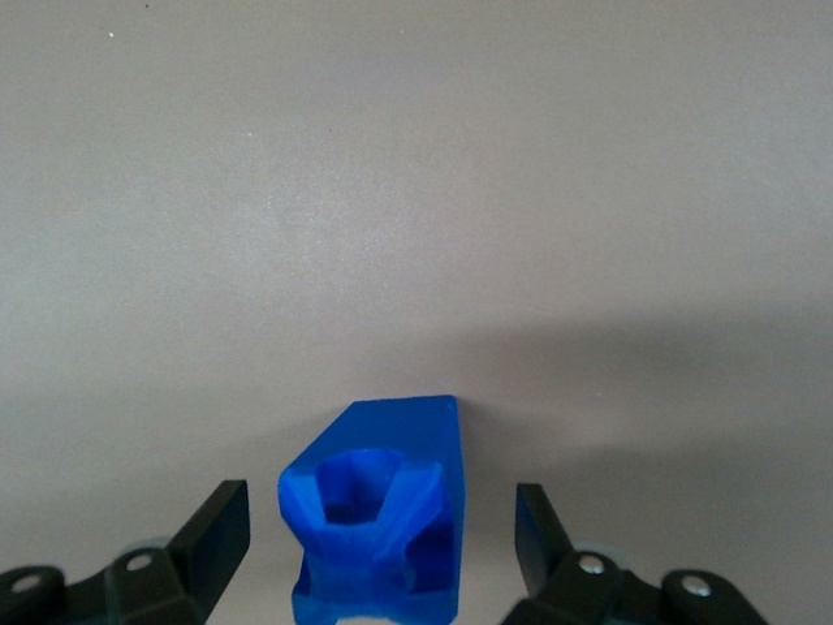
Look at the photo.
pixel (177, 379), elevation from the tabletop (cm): 0.0
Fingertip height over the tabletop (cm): 6.0
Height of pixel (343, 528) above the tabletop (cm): 8.7
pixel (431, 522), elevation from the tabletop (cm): 8.3
